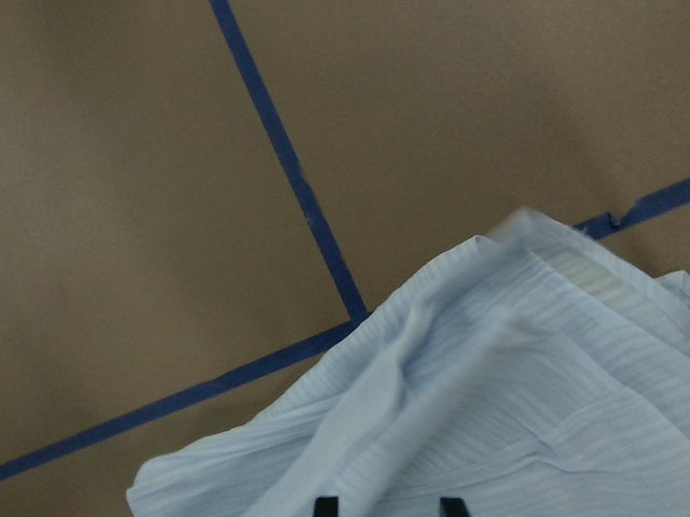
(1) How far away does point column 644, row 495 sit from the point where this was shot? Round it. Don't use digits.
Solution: Twenty-two centimetres.
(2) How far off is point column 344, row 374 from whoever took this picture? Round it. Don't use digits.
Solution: Twenty-five centimetres.
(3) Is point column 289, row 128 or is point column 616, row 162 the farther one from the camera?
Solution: Point column 289, row 128.
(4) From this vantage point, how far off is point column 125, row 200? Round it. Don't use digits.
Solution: Twenty-nine centimetres.
